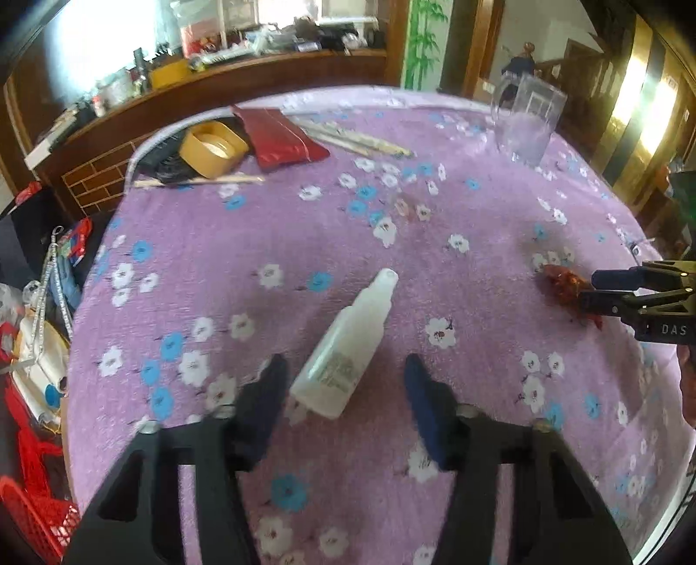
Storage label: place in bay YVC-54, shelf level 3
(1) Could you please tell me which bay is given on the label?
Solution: The label gives bay YVC-54.
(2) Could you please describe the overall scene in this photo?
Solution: A round table with a floral cloth stands in a cluttered indoor room, with a small bottle lying near its middle and a few other items towards the far edge. Dark gripper fingers reach in from the bottom, and another dark gripper at the right is by a reddish object. Behind the table are a crowded ledge and a wooden staircase railing.
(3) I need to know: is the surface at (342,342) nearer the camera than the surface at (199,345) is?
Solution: Yep.
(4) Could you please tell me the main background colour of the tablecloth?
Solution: Purple
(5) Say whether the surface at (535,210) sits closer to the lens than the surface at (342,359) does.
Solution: Nope.
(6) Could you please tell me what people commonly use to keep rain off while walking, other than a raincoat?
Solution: An umbrella
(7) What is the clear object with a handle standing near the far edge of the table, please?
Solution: A transparent jug or mug
